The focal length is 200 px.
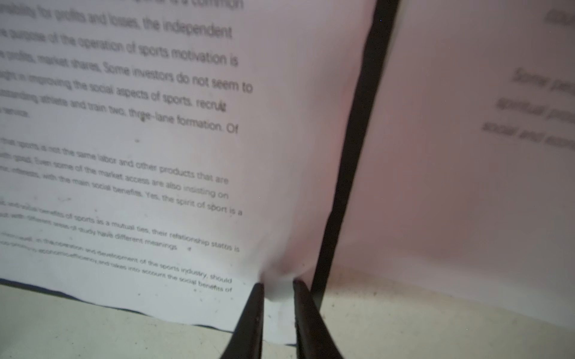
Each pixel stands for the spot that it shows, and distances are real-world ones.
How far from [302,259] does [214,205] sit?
0.045m

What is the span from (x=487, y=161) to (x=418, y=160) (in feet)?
0.066

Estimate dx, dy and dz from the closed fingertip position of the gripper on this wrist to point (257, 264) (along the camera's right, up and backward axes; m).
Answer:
(-0.008, 0.012, -0.001)

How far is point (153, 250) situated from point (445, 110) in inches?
5.15

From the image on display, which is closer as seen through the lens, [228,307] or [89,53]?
[89,53]

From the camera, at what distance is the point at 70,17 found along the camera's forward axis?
6.4 cm

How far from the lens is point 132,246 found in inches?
4.01

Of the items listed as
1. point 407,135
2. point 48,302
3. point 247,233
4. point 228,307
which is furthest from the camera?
point 48,302

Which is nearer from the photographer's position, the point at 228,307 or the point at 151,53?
the point at 151,53

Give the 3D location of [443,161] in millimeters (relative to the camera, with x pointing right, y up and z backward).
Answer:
(55, 5, -66)

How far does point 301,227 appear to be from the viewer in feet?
0.275

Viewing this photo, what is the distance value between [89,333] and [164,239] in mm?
124

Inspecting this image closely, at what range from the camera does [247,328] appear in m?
0.066

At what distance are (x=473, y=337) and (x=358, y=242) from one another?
7.4 cm

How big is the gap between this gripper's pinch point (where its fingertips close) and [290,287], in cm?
0.9

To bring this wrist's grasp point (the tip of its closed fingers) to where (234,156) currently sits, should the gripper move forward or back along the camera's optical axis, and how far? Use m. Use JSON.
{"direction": "back", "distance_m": 0.019}

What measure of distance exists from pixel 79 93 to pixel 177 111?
3.8 centimetres

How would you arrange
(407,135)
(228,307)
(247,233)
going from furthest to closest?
1. (228,307)
2. (247,233)
3. (407,135)

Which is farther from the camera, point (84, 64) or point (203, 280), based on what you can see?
point (203, 280)

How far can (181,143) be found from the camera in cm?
7.6

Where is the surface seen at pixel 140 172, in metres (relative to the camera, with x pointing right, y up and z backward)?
(-0.057, 0.002, -0.083)

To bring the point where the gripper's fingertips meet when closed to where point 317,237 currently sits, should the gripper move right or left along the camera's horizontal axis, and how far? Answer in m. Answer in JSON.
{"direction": "right", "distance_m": 0.018}

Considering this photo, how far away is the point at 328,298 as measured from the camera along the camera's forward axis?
0.098 m

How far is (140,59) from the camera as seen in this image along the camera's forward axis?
0.216ft

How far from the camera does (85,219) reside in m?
0.098

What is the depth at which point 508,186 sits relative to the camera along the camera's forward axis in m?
0.066

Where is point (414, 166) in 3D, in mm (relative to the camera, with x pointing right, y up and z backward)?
(47, 4, -68)
